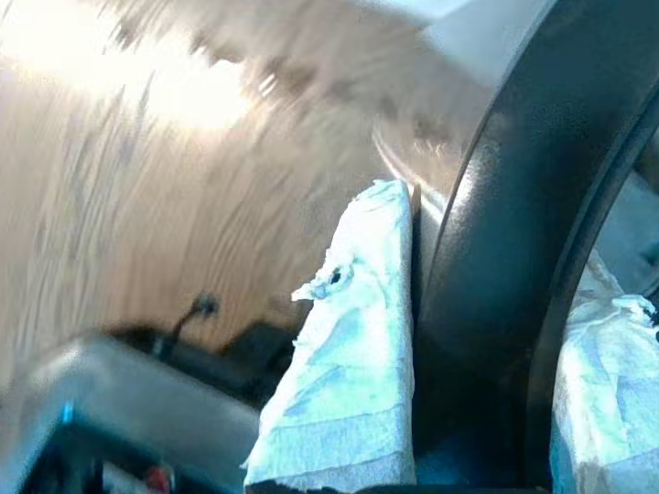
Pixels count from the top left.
Report the depth value at point [62, 213].
From the lens, point [62, 213] is about 97.5 centimetres away.
Give me the depth of point [14, 141].
The depth of point [14, 141] is 98.7 centimetres.
Less than 47 centimetres from the camera: is that where point [28, 243] is?
Nope.
